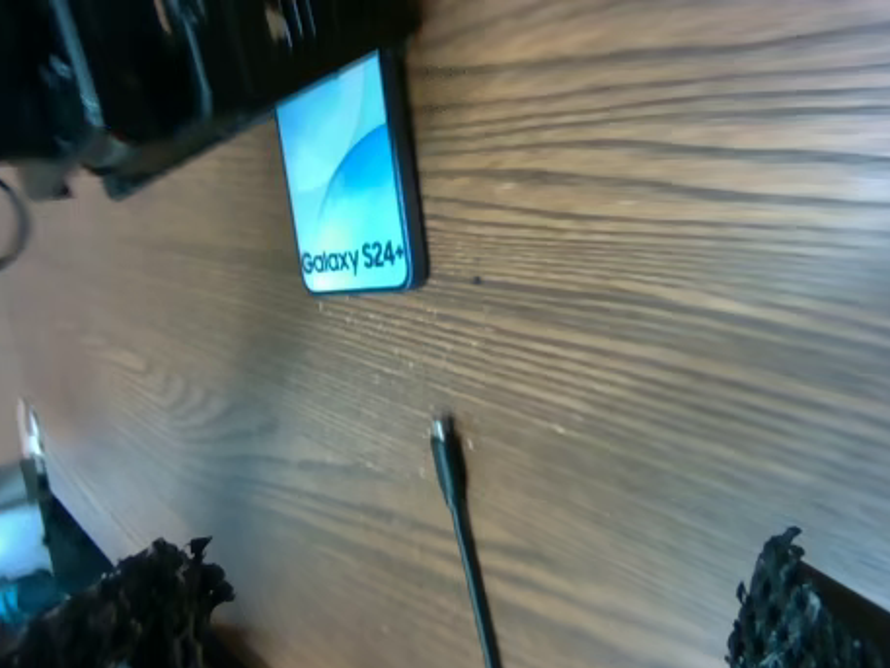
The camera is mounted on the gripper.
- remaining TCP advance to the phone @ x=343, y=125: 17 centimeters
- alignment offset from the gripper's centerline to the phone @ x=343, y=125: Left 5 centimeters / up 5 centimeters
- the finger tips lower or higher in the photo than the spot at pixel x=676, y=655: Higher
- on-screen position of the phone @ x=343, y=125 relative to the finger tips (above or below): Above
